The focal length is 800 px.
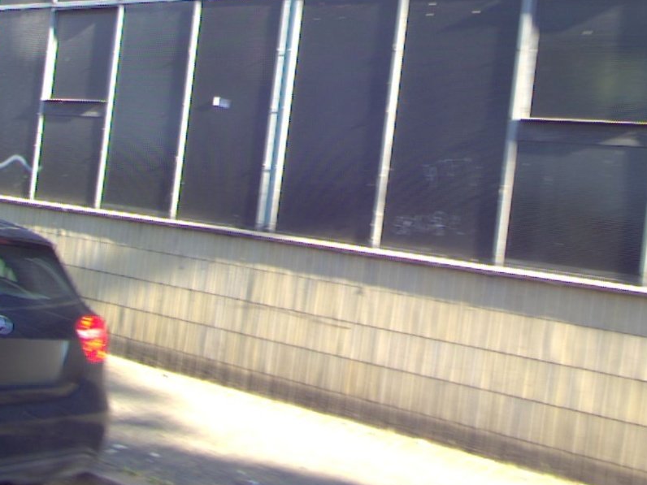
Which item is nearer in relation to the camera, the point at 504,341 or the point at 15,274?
the point at 15,274

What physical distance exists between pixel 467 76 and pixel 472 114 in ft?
0.91

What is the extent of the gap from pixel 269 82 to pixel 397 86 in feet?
3.97

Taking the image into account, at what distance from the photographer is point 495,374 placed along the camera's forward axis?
5316 mm

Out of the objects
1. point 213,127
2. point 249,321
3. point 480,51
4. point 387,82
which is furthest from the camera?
point 213,127

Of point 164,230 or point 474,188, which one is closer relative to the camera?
point 474,188

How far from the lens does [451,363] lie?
5.49m

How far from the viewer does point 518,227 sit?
5.40 m

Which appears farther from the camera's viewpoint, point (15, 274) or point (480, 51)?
point (480, 51)

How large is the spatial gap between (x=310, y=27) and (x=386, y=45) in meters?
0.75

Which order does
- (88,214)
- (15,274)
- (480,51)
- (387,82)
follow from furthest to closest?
(88,214)
(387,82)
(480,51)
(15,274)

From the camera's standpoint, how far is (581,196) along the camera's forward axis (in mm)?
5187

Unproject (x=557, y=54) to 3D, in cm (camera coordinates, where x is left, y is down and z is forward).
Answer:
(-156, -121, 527)

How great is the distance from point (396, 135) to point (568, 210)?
1.44 metres

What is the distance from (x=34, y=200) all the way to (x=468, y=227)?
4714 mm

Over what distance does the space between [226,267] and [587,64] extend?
10.5 feet

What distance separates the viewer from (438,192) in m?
5.74

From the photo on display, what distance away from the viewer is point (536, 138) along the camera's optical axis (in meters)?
5.33

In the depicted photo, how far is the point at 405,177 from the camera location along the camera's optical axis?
587cm

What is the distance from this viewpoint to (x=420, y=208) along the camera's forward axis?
5.77 metres

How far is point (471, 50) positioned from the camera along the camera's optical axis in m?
5.61

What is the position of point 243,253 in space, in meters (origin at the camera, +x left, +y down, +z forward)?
(0.64, 0.09, 6.53)

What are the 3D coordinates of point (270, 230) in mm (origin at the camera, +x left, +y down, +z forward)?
(424, -94, 6516)
